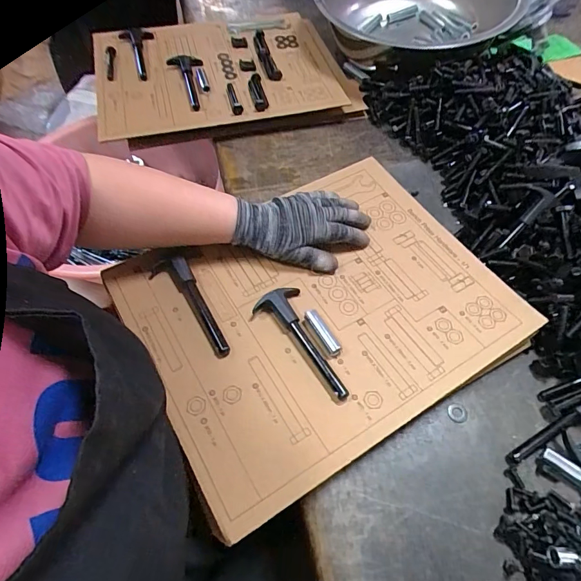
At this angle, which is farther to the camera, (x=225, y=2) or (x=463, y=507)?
(x=225, y=2)

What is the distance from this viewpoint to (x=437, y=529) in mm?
365

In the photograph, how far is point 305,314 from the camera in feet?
1.400

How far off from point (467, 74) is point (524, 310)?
38.8 centimetres

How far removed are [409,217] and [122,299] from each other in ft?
1.160

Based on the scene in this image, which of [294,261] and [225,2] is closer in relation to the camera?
[294,261]

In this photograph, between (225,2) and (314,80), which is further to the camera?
(225,2)

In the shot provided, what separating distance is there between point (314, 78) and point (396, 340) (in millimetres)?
476

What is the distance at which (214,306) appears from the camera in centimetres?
42.8

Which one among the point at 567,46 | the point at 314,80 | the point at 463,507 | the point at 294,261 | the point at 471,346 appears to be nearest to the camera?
the point at 463,507

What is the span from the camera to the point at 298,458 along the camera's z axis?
35.2cm

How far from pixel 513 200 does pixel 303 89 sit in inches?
14.24

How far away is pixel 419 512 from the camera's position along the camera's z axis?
371 millimetres

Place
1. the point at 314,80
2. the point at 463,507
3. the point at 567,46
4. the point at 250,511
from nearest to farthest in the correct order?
1. the point at 250,511
2. the point at 463,507
3. the point at 314,80
4. the point at 567,46

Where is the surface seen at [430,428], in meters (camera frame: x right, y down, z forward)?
(0.143, 0.141, 0.413)

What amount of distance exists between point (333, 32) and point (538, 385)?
2.100 ft

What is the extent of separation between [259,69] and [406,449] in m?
0.612

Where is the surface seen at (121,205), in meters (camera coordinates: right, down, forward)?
(-0.166, -0.083, 0.398)

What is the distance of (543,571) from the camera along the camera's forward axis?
34.3 cm

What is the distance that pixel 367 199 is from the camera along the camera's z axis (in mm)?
527

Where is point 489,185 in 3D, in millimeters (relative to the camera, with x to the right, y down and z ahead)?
(269, -142, 550)

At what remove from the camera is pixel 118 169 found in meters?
0.390

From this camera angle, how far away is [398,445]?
0.401 meters
